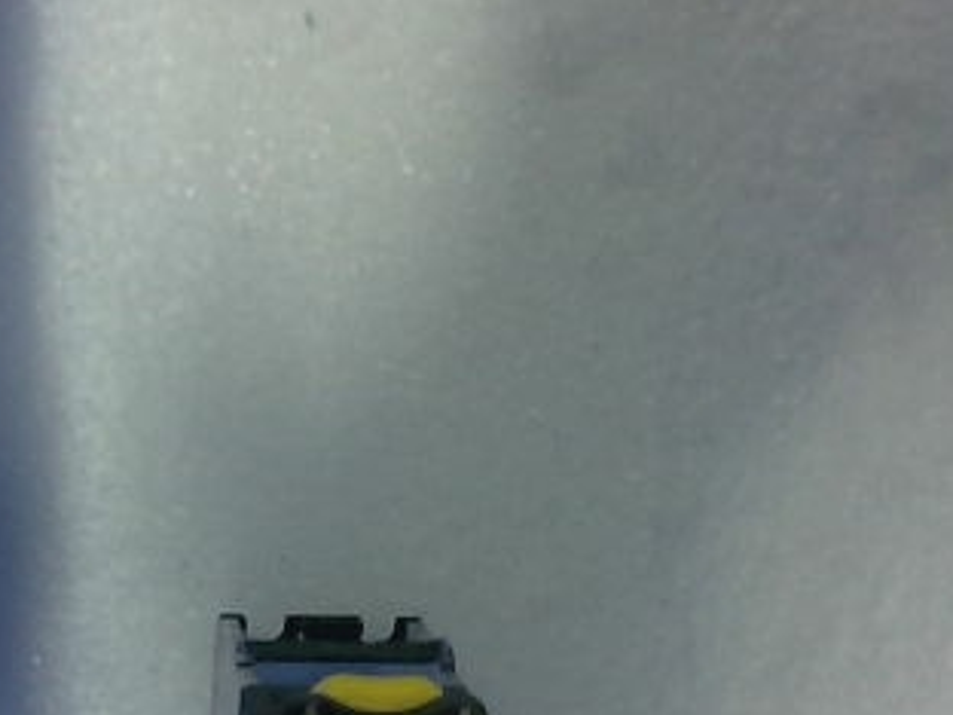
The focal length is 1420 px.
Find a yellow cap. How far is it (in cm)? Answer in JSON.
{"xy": [361, 695], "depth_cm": 15.9}
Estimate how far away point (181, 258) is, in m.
0.193
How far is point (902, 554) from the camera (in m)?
0.204
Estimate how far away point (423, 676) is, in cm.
16.7
